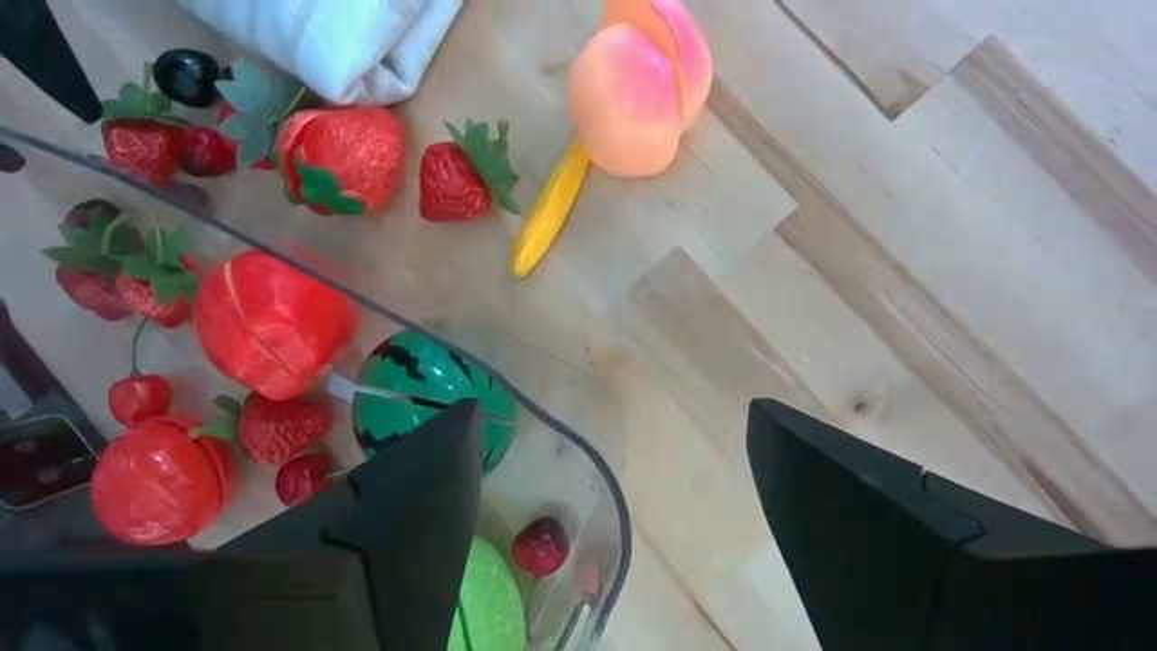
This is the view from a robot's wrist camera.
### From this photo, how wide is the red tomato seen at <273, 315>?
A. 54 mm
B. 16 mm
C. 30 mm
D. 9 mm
A. 54 mm

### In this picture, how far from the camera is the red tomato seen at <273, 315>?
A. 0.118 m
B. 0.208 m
B. 0.208 m

